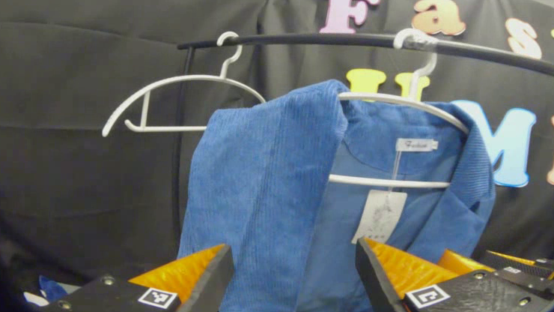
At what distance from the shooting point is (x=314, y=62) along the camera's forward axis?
3.208ft

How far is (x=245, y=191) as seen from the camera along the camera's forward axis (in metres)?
0.202

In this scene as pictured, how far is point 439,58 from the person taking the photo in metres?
0.687

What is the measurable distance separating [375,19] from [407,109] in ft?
2.895

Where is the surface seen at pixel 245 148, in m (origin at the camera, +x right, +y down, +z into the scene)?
(-0.026, -0.006, 0.199)

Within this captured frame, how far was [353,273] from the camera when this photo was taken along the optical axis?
0.292 metres

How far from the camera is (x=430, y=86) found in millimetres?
720

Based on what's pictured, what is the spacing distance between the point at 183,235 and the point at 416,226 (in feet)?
0.888

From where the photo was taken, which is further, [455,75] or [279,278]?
[455,75]

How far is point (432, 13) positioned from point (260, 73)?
0.866 meters

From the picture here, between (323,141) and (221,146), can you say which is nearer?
(323,141)

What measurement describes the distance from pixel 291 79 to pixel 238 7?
0.522 meters

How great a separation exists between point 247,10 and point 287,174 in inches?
47.19

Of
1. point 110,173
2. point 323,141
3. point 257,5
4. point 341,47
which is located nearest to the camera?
point 323,141

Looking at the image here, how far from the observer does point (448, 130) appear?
0.769ft

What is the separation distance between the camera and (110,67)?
0.644 metres

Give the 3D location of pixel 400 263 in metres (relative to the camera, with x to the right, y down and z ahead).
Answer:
(0.067, 0.071, 0.109)

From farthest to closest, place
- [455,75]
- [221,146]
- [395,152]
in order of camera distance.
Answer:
[455,75] → [395,152] → [221,146]

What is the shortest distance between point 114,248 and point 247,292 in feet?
3.265

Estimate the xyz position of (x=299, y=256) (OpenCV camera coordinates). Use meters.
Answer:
(0.020, 0.111, 0.211)

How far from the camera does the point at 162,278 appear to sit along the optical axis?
99mm

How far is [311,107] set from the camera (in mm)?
182

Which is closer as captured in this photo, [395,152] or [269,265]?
[269,265]
